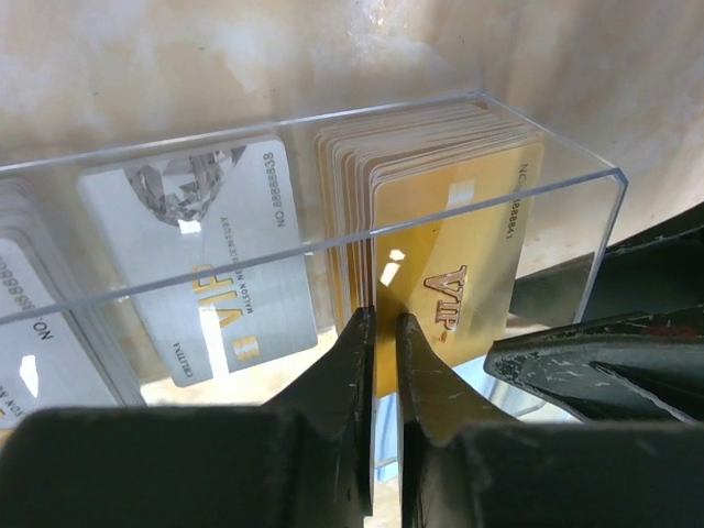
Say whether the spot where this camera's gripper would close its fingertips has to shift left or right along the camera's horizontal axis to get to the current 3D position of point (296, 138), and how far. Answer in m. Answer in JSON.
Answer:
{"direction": "left", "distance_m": 0.027}

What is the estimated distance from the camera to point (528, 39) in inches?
5.83

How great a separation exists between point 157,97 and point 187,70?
0.010 m

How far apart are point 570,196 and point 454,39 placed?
0.093 meters

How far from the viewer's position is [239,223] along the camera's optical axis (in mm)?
145

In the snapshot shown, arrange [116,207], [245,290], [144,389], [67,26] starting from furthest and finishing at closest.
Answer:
[144,389], [245,290], [116,207], [67,26]

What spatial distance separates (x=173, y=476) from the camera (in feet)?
0.115

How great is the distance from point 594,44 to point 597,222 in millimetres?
85

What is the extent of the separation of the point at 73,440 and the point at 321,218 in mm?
132

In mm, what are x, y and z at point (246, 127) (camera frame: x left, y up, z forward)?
(30, 39, 137)

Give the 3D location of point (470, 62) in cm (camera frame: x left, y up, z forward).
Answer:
(-3.7, 6.3, 14.6)

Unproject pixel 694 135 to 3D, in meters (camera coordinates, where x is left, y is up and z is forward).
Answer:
(-0.153, 0.057, 0.200)

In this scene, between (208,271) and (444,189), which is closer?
(444,189)

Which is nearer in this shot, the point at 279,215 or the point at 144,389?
the point at 279,215

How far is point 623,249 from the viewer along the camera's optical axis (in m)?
0.149

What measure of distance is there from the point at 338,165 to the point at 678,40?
0.141m

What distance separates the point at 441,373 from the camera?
3.78 inches

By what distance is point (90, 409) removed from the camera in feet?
0.111

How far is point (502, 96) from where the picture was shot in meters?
0.157

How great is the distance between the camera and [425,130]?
135mm

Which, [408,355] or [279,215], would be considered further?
[279,215]

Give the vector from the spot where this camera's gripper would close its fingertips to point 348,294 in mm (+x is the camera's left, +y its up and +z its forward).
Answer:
(12, 9, 9)

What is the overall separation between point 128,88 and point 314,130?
50 millimetres

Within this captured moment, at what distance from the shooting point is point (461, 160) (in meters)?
0.122

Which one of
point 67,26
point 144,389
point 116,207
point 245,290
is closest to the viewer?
point 67,26

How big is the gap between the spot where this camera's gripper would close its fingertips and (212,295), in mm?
57

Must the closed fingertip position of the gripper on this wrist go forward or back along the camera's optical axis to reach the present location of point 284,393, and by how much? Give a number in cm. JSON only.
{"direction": "back", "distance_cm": 6.2}
